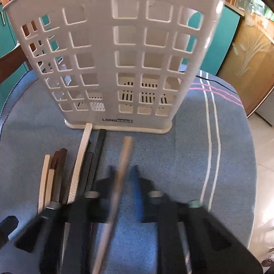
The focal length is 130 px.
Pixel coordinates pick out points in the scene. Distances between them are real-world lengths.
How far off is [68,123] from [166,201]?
0.453 ft

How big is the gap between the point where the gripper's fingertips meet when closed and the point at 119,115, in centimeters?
5.9

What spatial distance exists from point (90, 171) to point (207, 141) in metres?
0.144

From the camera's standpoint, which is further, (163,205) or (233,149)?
(233,149)

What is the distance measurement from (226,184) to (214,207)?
33mm

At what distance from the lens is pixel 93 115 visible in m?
0.130

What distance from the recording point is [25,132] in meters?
0.136

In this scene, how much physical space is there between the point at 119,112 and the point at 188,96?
118mm

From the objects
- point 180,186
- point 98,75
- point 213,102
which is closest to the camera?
point 98,75

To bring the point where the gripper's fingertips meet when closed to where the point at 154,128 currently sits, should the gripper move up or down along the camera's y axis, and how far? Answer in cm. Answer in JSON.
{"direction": "up", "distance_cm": 4.6}

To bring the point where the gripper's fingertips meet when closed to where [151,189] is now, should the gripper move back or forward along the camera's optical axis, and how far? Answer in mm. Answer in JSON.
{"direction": "back", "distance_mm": 41}

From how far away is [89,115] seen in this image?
0.130 m

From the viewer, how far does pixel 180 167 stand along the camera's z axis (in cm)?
13.5

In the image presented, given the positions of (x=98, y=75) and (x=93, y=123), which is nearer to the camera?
(x=98, y=75)

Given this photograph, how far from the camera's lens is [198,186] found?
0.412 ft

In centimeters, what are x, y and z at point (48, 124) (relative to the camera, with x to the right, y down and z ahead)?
(-11.9, -1.8, 14.6)

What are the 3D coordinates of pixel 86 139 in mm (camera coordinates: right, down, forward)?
(-54, 3, 132)

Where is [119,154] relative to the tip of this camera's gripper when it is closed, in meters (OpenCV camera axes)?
(-0.007, -0.018, 0.005)

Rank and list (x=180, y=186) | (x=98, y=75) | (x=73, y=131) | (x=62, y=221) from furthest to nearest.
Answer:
(x=73, y=131) > (x=180, y=186) > (x=98, y=75) > (x=62, y=221)

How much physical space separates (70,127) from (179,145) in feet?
0.435

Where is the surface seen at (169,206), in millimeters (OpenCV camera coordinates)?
(20, 41, 69)

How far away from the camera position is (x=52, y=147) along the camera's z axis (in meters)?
0.132

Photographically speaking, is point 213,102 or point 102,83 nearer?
point 102,83

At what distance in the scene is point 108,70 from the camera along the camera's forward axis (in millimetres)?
82

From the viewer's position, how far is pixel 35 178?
111 millimetres

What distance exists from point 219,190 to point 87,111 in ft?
0.577

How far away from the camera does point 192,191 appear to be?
12.3 cm
